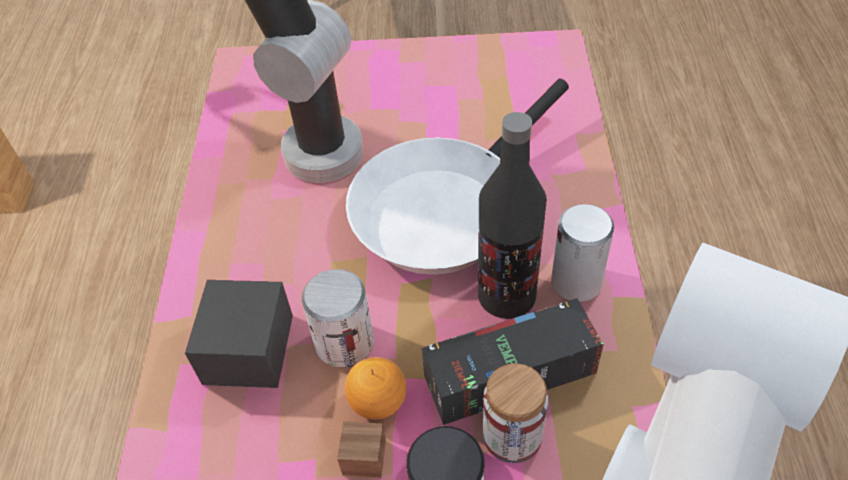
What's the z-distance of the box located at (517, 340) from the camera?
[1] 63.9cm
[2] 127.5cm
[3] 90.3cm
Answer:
[3]
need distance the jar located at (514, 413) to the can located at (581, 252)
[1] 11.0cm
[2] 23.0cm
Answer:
[2]
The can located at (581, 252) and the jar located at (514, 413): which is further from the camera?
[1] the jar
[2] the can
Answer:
[2]
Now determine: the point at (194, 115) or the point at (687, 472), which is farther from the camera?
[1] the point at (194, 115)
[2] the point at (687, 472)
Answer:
[1]
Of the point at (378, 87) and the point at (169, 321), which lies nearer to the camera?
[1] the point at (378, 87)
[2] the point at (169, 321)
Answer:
[2]
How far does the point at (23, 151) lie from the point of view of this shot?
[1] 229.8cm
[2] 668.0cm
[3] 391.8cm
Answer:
[1]
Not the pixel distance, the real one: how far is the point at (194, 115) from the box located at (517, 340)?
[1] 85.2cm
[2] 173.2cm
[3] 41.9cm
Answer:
[2]
